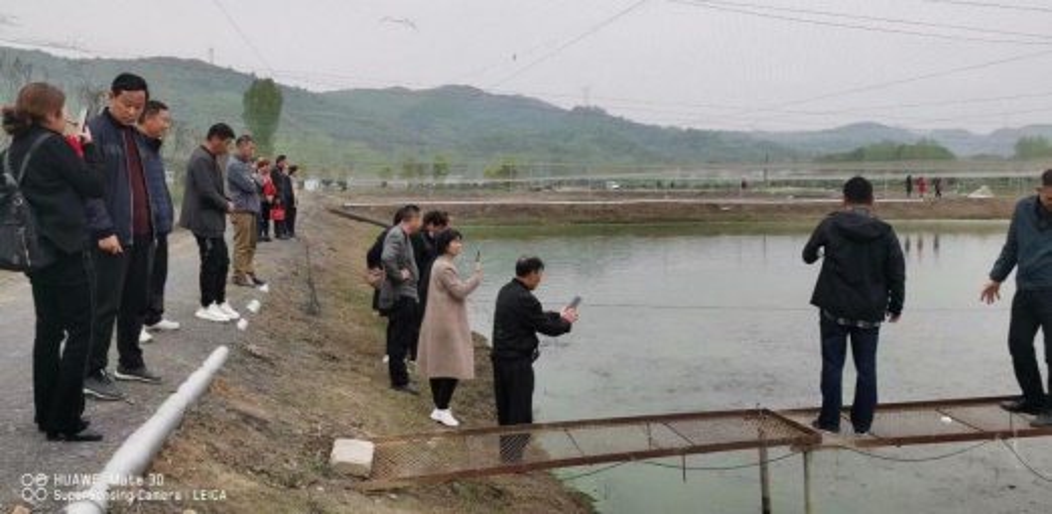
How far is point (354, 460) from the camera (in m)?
5.758
